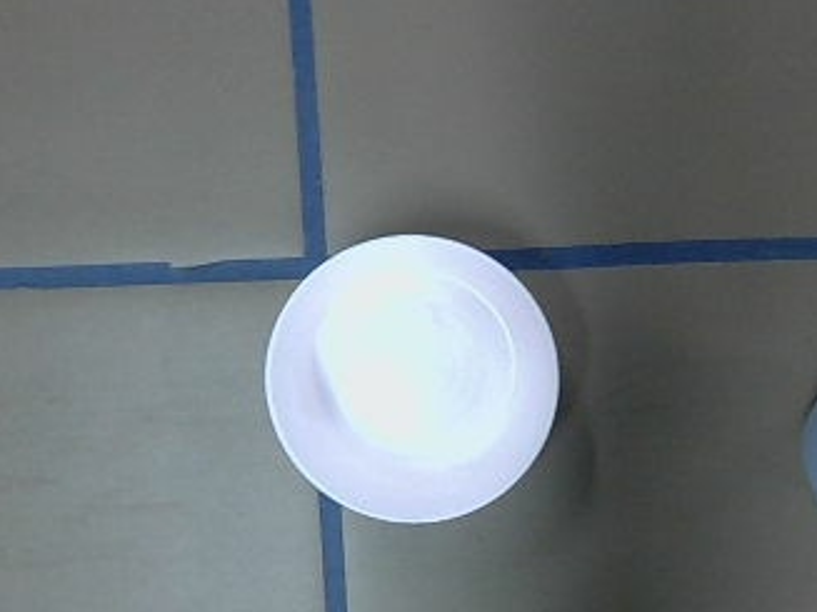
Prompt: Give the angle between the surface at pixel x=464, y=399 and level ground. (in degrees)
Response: 8°.

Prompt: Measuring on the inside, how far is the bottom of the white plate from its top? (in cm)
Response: 3.8 centimetres.

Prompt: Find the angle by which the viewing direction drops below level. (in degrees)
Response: 83°.

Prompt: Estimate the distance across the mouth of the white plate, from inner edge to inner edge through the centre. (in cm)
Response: 11.3 centimetres.

